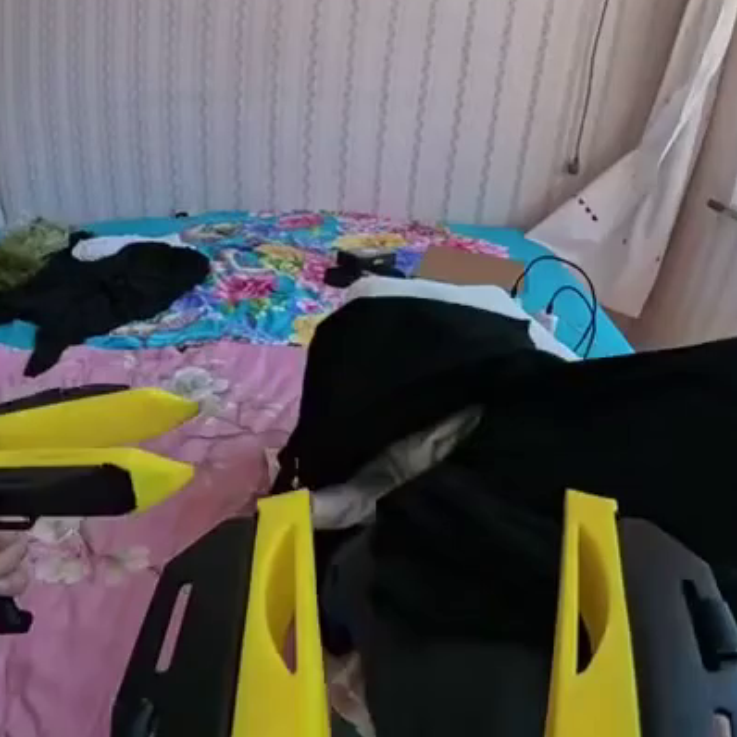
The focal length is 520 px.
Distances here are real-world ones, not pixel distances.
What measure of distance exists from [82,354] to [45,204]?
4.892ft

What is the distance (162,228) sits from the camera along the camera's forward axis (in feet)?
6.044

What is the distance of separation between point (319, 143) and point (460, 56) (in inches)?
23.53

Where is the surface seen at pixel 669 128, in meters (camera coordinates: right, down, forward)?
(0.961, -0.864, 1.513)

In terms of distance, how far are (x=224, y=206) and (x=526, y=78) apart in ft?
4.021

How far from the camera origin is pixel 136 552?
0.548m

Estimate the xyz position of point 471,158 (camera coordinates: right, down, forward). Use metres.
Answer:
(0.365, -0.812, 1.921)

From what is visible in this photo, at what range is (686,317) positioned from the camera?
163.9 centimetres

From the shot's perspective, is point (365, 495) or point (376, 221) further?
point (376, 221)

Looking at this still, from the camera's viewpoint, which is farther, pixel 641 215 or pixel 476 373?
pixel 641 215

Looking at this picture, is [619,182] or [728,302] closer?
[728,302]

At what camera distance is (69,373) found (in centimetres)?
90.9

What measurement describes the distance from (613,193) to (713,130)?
1.450 feet

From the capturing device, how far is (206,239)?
167.0cm

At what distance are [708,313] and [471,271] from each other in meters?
0.829

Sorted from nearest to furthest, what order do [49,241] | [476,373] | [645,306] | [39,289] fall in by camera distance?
[476,373] → [39,289] → [49,241] → [645,306]

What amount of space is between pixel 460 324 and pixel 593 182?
1575 mm

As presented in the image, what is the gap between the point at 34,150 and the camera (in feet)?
6.215

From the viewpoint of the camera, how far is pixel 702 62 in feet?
4.462

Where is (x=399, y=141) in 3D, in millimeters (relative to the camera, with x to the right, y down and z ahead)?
(94, -857, 1911)

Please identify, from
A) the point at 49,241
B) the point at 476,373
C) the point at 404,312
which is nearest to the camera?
the point at 476,373

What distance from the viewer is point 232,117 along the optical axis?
1.878 metres

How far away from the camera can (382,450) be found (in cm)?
44.7
